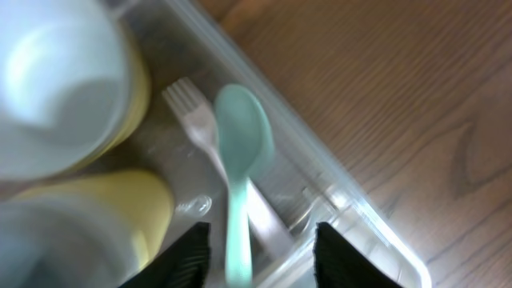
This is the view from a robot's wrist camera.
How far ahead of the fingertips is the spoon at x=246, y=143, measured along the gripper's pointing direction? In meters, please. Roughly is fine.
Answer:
0.12 m
